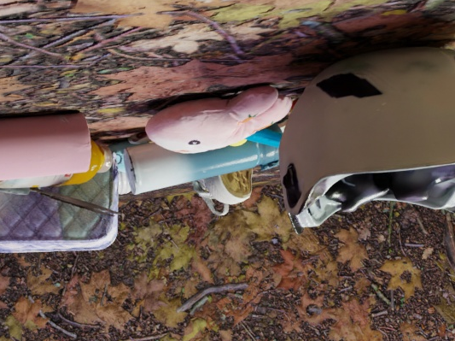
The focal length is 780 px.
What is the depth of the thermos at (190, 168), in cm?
105.9
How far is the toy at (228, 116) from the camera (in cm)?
87.0
